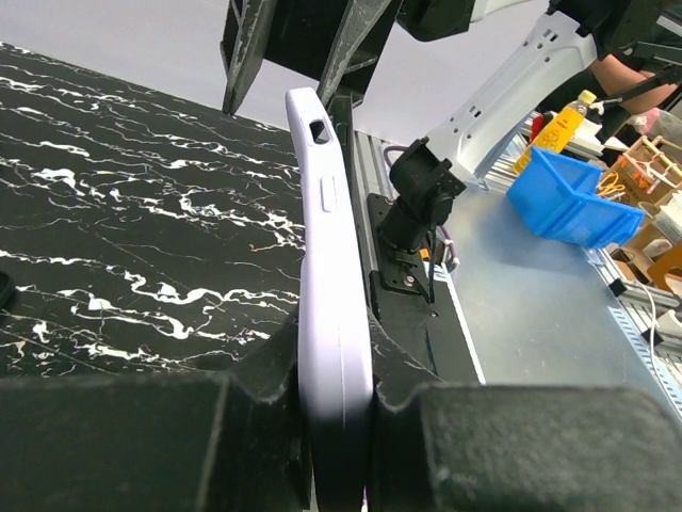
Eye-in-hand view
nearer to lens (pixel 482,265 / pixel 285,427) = pixel 285,427
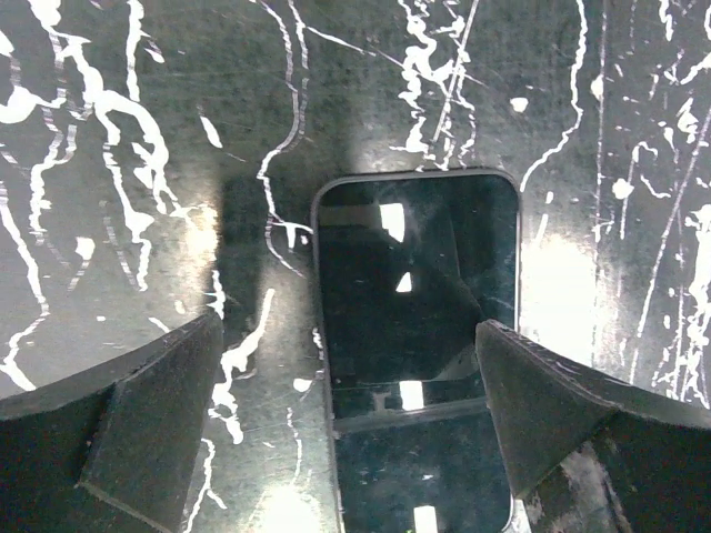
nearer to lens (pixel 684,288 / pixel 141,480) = pixel 141,480
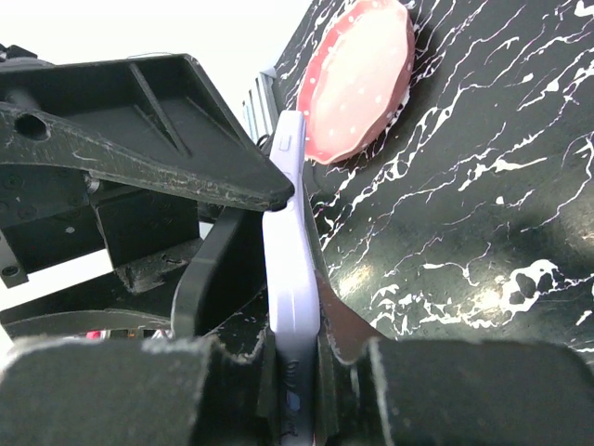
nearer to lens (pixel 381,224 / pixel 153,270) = pixel 153,270
